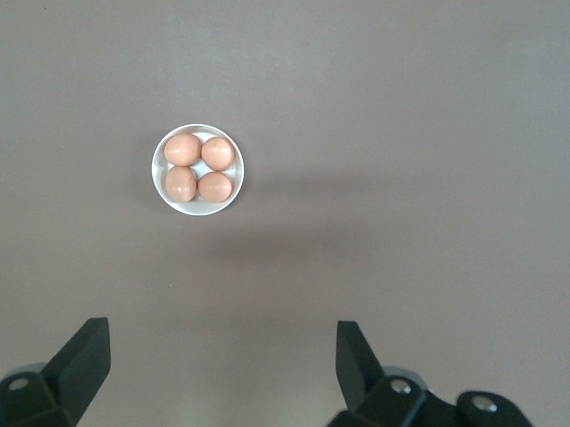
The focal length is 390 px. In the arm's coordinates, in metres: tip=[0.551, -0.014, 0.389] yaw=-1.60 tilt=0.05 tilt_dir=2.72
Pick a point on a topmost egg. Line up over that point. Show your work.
Topmost egg: pixel (182, 151)
Spot straight below the gripper: (247, 185)
Error right in the image ≈ -0.081 m
Error up in the image ≈ 0.054 m
Image right, in the arm's axes = (cos(yaw), sin(yaw)) = (cos(-1.60), sin(-1.60)) = (-0.029, -1.000)
Image up, in the arm's axes = (-sin(yaw), cos(yaw)) = (1.000, -0.029)
Move = error right × image right + error up × image up = -0.081 × (-0.029, -1.000) + 0.054 × (1.000, -0.029) = (0.056, 0.079) m
Target = tip + move = (0.551, -0.014) + (0.056, 0.079) = (0.607, 0.065) m
Length of the move = √(0.056² + 0.079²) = 0.097 m
Lined up before the move (within 0.02 m)? 0.097 ≥ 0.02, so no
